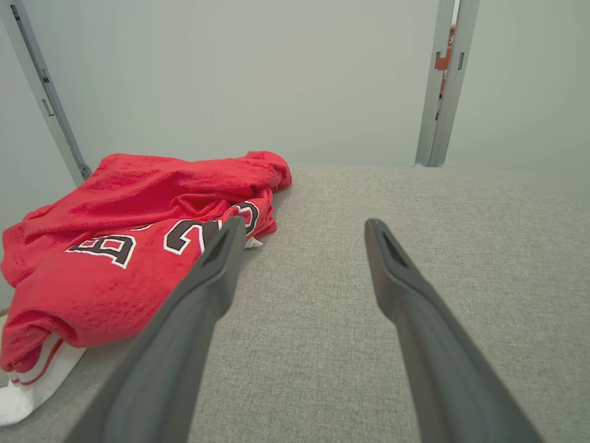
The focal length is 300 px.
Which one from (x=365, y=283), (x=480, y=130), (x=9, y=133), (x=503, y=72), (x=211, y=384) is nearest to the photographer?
(x=211, y=384)

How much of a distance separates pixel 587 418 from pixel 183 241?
0.918 ft

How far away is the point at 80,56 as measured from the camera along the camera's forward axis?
28.45 inches

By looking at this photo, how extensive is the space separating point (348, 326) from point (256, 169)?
0.613 feet

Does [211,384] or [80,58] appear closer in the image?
[211,384]

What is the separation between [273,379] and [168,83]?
764 millimetres

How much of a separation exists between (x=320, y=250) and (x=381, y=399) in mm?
137

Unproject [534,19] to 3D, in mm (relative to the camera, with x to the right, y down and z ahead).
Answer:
(479, -403, 560)

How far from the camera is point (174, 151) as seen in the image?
0.838 m

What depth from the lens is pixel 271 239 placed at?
12.18 inches

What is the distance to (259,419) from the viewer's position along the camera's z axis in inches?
7.13

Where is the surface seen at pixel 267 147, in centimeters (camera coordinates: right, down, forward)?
(-7.5, -19.8, 79.3)

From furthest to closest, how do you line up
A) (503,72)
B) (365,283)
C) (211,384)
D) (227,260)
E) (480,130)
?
(480,130) → (503,72) → (365,283) → (211,384) → (227,260)

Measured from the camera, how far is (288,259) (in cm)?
28.3

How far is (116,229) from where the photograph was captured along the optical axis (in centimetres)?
26.5

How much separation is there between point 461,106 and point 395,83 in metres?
0.161

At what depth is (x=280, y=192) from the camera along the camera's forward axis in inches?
15.41

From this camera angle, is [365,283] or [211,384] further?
[365,283]

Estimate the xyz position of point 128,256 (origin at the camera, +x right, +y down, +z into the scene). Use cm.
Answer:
(-11.6, 2.5, 20.9)

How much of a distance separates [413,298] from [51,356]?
0.764 ft

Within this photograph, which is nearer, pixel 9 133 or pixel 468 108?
pixel 9 133

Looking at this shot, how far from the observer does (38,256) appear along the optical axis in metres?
0.242

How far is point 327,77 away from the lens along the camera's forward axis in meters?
0.681
